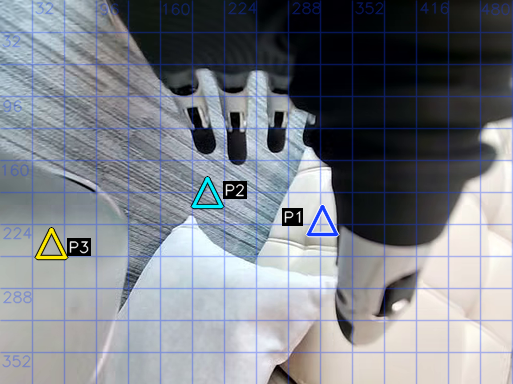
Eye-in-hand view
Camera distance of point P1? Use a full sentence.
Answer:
The distance between the camera and point P1 comes out to 18.5 in.
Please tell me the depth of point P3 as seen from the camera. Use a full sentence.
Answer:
Point P3 has a depth from the camera of 5.5 in.
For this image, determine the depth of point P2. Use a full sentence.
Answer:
The depth of point P2 is 24.6 in.
